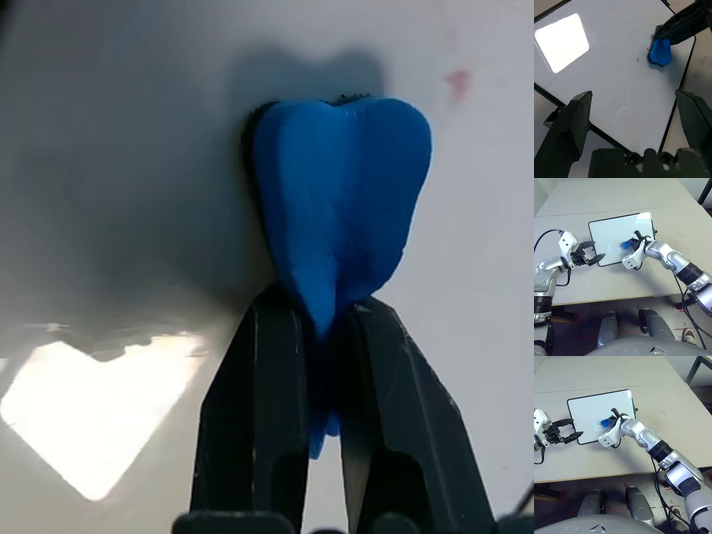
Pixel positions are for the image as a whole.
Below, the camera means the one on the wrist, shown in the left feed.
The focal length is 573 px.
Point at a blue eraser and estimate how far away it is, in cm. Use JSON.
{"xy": [345, 179], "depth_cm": 10.8}
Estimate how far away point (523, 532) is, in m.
0.065
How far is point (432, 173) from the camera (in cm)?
13.8
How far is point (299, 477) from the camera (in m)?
0.083
